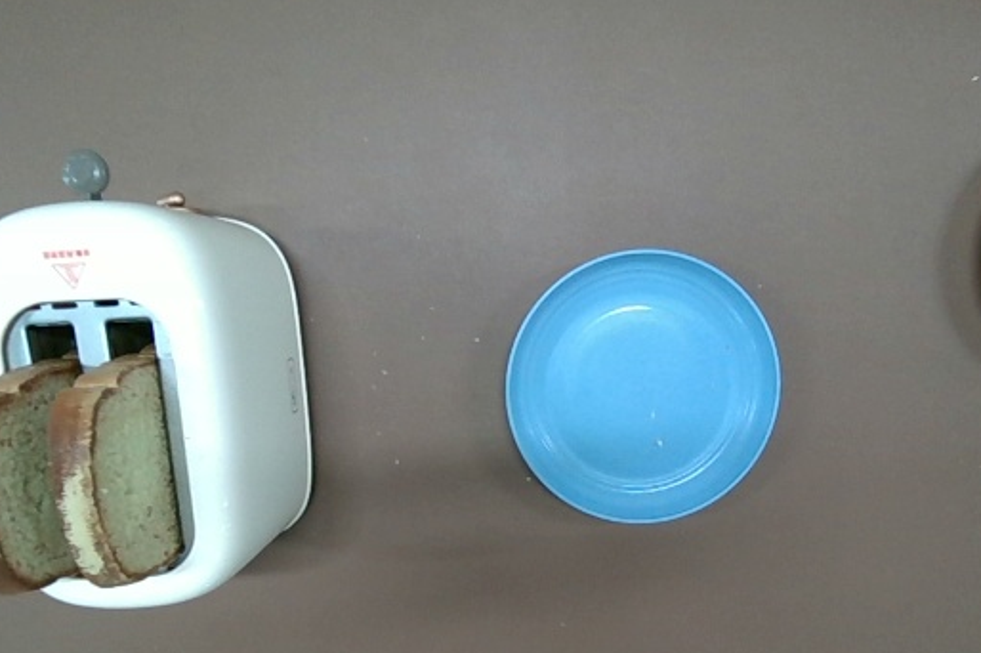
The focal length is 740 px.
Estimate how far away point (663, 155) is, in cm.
52.6
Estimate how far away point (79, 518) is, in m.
0.326
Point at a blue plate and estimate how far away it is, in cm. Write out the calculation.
Location: (642, 394)
Endpoints: (506, 386), (779, 386)
Size in the image = 779 - 506 = 273 px
Physical size ≈ 19.8 cm
Depth = focal length · physical size / size in the image = 740 · 19.8 / 273 = 53.7 cm
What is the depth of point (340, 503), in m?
0.567
